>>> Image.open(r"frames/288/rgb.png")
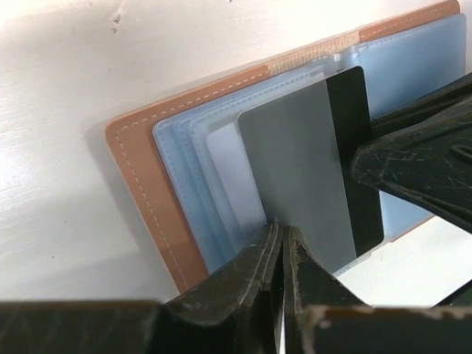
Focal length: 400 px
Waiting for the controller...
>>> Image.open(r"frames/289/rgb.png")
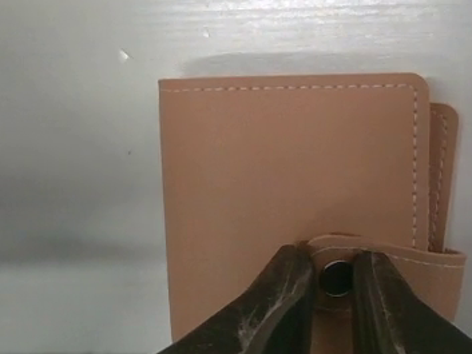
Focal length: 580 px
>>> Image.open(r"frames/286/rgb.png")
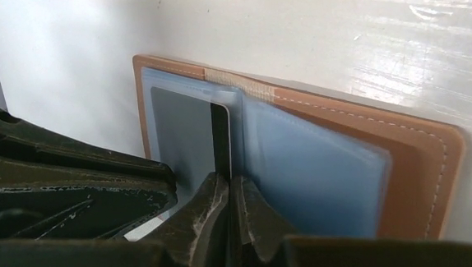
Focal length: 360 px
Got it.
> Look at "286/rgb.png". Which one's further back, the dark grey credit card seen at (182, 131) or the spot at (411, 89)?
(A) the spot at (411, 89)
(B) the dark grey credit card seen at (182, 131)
(B) the dark grey credit card seen at (182, 131)
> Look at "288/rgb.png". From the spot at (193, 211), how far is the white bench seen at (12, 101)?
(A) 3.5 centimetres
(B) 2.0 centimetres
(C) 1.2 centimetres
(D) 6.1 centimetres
(D) 6.1 centimetres
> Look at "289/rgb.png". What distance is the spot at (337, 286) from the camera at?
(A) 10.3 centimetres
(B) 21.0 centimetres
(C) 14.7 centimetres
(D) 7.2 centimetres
(C) 14.7 centimetres
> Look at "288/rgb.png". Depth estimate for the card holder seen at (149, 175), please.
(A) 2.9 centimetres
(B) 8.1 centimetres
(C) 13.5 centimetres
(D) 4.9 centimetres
(C) 13.5 centimetres
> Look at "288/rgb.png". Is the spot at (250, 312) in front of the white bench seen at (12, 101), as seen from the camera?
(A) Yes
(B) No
(A) Yes
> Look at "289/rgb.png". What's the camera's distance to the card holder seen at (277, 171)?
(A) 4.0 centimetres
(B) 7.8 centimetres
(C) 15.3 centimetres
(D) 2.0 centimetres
(C) 15.3 centimetres
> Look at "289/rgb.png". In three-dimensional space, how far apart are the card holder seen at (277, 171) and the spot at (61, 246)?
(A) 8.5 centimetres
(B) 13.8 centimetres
(A) 8.5 centimetres
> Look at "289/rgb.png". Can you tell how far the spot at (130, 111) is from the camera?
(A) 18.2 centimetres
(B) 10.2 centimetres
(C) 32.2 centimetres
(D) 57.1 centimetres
(A) 18.2 centimetres
